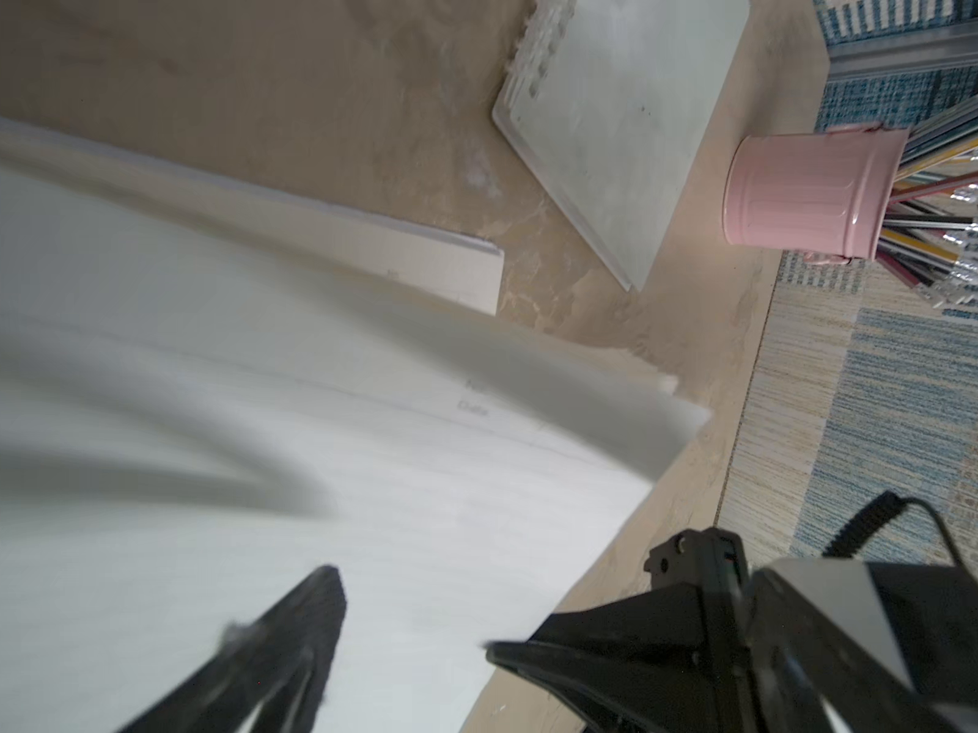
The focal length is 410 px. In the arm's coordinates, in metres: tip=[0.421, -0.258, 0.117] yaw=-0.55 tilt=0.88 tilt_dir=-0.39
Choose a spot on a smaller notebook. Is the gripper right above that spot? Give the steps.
Smaller notebook: at (619, 69)
Where the gripper would land: (358, 445)
Gap right in the image ≈ 0.145 m
Gap up in the image ≈ 0.135 m
Image right, in the arm's axes = (cos(yaw), sin(yaw)) = (cos(-0.55), sin(-0.55)) = (0.853, -0.523)
Image up, in the arm's axes = (-sin(yaw), cos(yaw)) = (0.523, 0.853)
Move = gap right × image right + gap up × image up = 0.145 × (0.853, -0.523) + 0.135 × (0.523, 0.853) = (0.194, 0.039) m
Goal = tip + move = (0.421, -0.258) + (0.194, 0.039) = (0.615, -0.219) m
Length of the move = √(0.194² + 0.039²) = 0.198 m
Lined up (within 0.02 m)? 0.198 ≥ 0.02, so no
